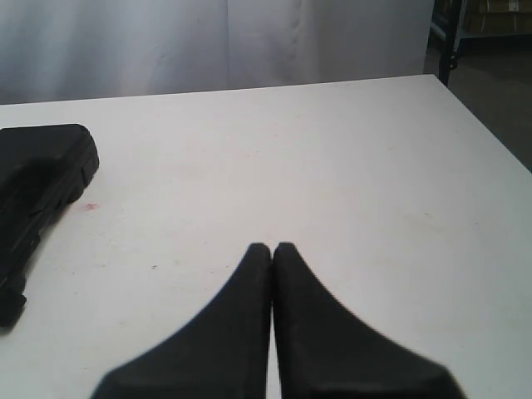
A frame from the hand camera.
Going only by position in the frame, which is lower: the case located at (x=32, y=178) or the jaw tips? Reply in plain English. In the frame, the jaw tips appear lower than the case located at (x=32, y=178).
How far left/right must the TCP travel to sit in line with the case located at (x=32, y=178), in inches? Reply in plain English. The lateral offset of the case located at (x=32, y=178) from the gripper fingertips is 9.1 inches left.
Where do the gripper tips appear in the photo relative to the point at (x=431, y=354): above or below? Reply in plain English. In the photo, the gripper tips are above the point at (x=431, y=354).
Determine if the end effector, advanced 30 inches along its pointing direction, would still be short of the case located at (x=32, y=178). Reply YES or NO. NO
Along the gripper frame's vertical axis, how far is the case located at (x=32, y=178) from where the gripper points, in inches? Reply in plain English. In the gripper's own frame, the vertical correction needed to align with the case located at (x=32, y=178) is 2.6 inches down.
